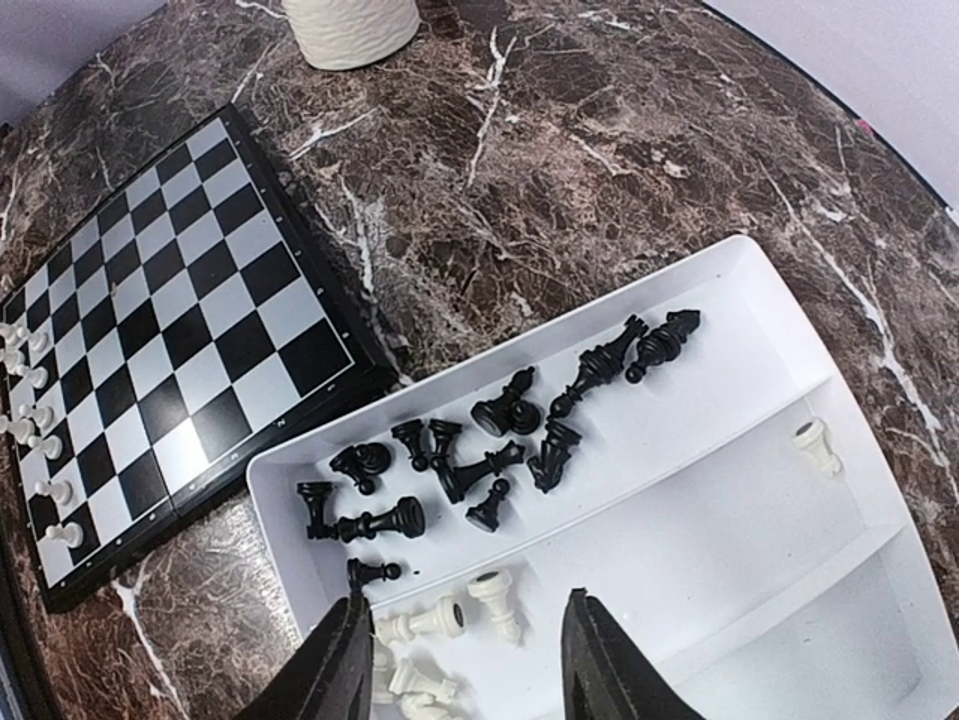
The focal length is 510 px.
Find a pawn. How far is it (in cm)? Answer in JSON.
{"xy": [484, 516], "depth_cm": 21.7}
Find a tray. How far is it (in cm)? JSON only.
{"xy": [770, 581], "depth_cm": 19.6}
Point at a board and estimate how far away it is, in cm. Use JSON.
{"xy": [201, 323], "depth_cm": 27.2}
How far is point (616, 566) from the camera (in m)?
0.211
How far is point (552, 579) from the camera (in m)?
0.214
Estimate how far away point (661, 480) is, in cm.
22.1
